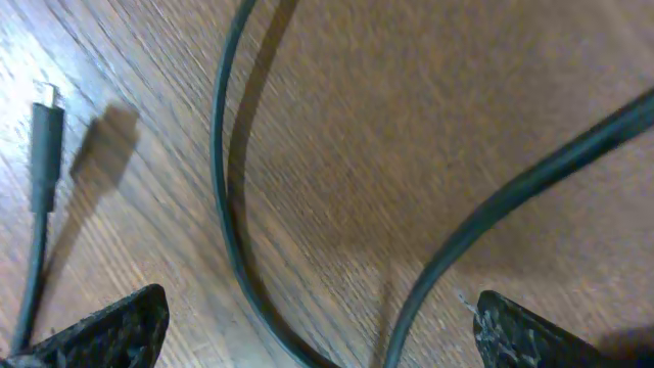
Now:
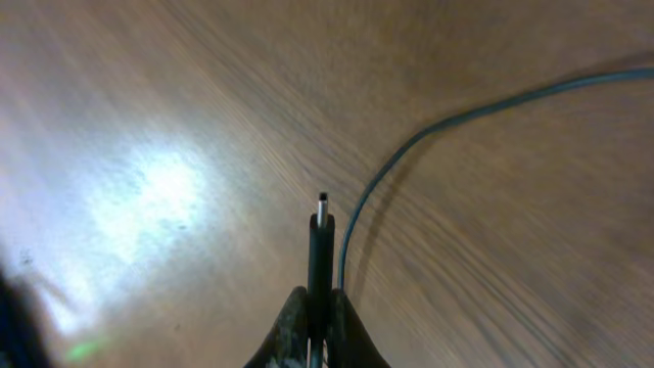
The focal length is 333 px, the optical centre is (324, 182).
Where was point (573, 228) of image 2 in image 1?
[465, 286]
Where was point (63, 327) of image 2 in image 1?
out of view
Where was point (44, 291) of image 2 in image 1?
out of view
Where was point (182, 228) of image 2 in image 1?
out of view
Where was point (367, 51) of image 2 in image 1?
out of view
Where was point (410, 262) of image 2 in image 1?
[216, 299]
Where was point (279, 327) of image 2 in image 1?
on the gripper
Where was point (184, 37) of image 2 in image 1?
out of view
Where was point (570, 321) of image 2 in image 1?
out of view
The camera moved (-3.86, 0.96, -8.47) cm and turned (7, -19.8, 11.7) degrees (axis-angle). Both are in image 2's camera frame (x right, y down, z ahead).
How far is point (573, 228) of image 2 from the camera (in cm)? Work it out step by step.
Same point in image 1: (465, 286)
Lens distortion: small
With the camera's turn undone = (465, 286) rotated by (-7, 19.8, -11.7) degrees = (677, 313)
Disparity in x = 677 - 573 = 104 px
Pixels from centre = 677 - 324 = 353 px
Depth = (focal length * move right - pixels from centre * move ahead) / disparity = (333 * (-3.86) - 353 * (-8.47)) / 104 = (-1285.38 - (-2989.91)) / 104 = 1704.53 / 104 = 16.4 cm
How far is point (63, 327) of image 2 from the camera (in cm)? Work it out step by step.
Same point in image 1: out of view, so can't triangulate
Depth by eye ≈ 30.2 cm
